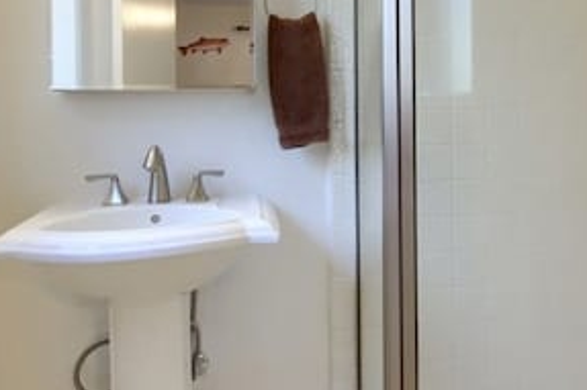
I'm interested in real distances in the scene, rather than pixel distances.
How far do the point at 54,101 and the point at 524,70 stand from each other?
1309 millimetres

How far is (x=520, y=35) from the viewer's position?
1.69 meters

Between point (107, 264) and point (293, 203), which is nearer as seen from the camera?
point (107, 264)

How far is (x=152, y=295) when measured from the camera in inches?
55.9

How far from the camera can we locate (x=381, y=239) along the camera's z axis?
1531mm

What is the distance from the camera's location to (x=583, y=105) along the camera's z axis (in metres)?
1.68

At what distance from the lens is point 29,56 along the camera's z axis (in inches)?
67.7

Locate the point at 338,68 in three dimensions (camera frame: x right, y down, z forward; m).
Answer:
(0.14, -0.37, 1.74)

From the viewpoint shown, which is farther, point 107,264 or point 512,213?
point 512,213

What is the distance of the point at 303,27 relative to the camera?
1681 millimetres

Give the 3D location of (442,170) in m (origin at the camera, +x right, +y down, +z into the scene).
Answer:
(0.42, -0.07, 1.68)

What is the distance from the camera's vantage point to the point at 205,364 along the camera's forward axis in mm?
1832

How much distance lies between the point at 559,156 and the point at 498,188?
0.71ft

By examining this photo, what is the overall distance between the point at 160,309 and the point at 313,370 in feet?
1.92

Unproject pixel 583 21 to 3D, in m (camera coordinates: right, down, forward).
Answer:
(0.86, -0.51, 1.64)

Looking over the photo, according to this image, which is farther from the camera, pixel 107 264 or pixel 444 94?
pixel 444 94

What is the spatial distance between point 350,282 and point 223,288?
0.36 m

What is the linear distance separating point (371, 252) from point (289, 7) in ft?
2.39

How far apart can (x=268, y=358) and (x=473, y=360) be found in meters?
0.60

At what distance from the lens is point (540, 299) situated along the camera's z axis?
183 cm

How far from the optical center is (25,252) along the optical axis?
52.4 inches
